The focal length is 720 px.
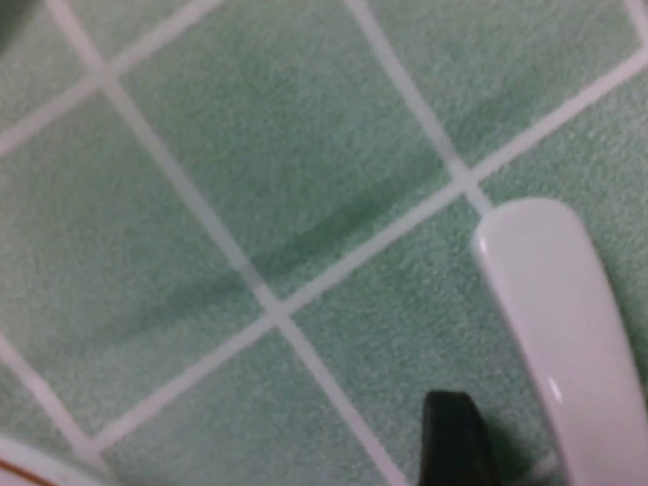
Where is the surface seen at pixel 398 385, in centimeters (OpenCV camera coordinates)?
(1.2, 2.4, 11.8)

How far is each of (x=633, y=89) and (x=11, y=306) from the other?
0.107 meters

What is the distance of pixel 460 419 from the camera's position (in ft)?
0.338

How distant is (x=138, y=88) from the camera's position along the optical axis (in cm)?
11.6

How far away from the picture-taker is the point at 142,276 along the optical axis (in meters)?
0.116

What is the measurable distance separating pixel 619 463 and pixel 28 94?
11.2 centimetres

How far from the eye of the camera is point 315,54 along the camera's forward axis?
11.7 centimetres

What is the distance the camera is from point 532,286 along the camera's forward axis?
116 millimetres

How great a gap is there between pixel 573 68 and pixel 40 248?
9.1 cm

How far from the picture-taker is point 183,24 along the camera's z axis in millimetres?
116

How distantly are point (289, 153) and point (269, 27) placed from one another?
2.0 cm

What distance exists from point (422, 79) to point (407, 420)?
0.056 meters

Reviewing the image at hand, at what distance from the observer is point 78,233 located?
11.6 cm

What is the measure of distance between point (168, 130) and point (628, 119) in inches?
2.97

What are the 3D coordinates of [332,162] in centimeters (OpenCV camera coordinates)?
(0.1, -1.3, 11.7)

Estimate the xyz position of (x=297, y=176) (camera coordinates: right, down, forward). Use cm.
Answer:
(-0.4, -1.1, 11.7)

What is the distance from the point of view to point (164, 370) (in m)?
0.116

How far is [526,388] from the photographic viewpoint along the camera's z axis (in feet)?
0.390
